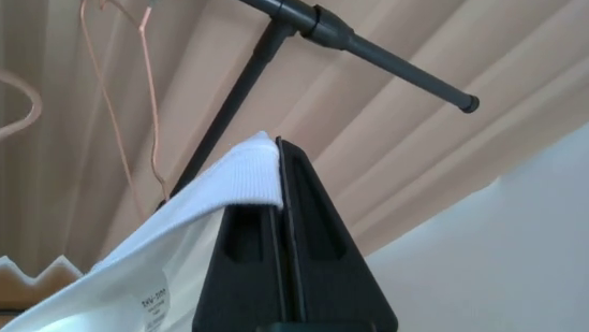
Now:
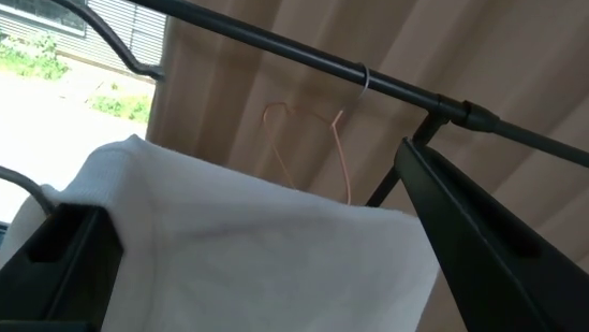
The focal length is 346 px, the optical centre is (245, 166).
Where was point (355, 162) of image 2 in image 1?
[210, 78]
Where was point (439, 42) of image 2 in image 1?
out of view
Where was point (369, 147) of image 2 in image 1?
[225, 60]
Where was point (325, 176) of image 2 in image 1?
[177, 94]
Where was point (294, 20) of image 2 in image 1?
out of view
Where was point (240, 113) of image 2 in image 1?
[50, 4]
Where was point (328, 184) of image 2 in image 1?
[182, 103]
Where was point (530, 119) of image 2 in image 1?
[395, 36]
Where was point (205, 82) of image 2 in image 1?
out of view
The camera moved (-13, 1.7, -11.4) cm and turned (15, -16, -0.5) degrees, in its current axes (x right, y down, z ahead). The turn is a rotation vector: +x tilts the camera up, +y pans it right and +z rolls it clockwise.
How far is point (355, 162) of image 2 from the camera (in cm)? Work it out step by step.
In image 1: (210, 78)
Lens distortion: small
Corrected for the turn = (210, 78) rotated by (-15, 16, 0.5) degrees = (308, 171)
Disparity in x = 308 − 355 = -47 px
Pixels from centre = 308 − 245 = 63 px
Depth = (focal length × move right − pixels from centre × move ahead) / disparity = (346 × (-13) − 63 × (-11.4)) / (-47) = (-4498 − (-718.2)) / (-47) = -3779.8 / (-47) = 80.4 cm
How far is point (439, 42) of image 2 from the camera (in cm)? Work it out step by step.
In image 1: out of view, so can't triangulate
Depth ≈ 64.5 cm
